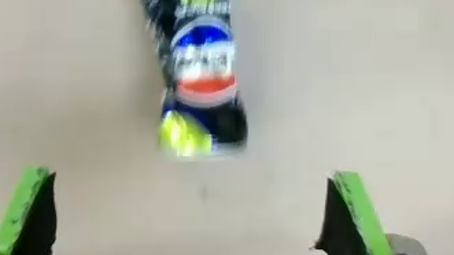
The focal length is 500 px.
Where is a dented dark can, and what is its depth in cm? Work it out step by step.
Location: (195, 58)
Endpoints: (158, 56), (234, 46)
Apparent size = √((234 − 158)² + (56 − 46)²) = 77 px
Physical size ≈ 4.1 cm
Distance from the camera = focal length × physical size ÷ apparent size = 500 × 4.1 ÷ 77 = 26.6 cm
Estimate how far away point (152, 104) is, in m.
0.301
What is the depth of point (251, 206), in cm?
30.5
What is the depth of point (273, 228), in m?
0.306
